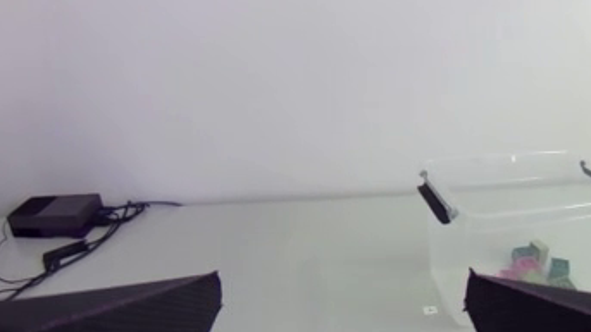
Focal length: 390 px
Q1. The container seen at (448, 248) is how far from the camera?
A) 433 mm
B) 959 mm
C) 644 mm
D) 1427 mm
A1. A

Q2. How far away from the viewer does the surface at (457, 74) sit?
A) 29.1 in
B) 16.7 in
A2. A

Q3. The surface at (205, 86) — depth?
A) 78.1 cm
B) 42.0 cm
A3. A

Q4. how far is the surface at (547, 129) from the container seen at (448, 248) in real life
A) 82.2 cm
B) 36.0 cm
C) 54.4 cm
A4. C

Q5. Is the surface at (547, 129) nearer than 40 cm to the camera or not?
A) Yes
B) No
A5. B

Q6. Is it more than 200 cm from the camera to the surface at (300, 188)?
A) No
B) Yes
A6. A

